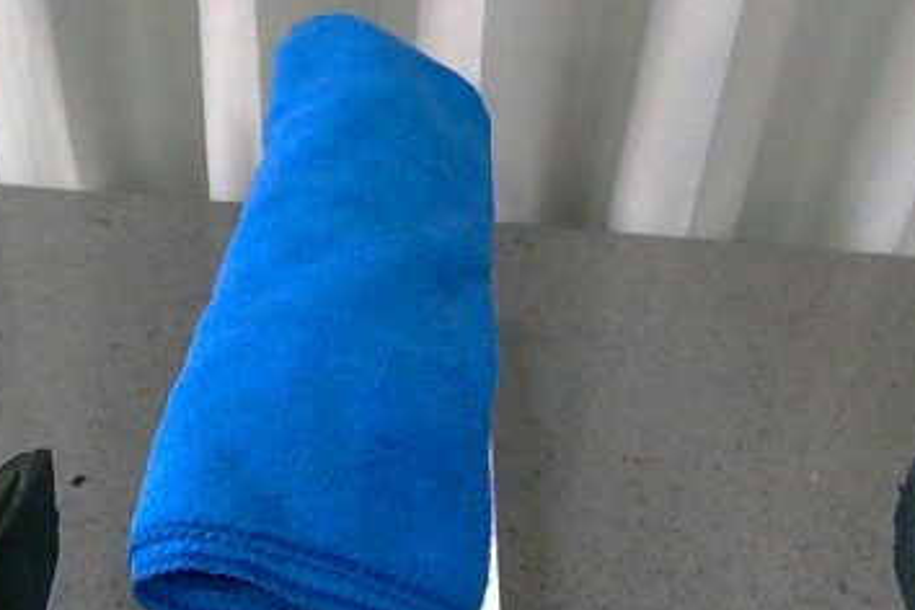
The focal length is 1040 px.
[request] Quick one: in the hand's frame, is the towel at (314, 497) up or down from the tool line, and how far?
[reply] The gripper should go 11.9 centimeters down.
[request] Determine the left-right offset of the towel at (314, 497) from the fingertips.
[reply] It's 2.5 centimeters to the left.
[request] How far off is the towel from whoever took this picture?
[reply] It's 27.6 centimeters away.
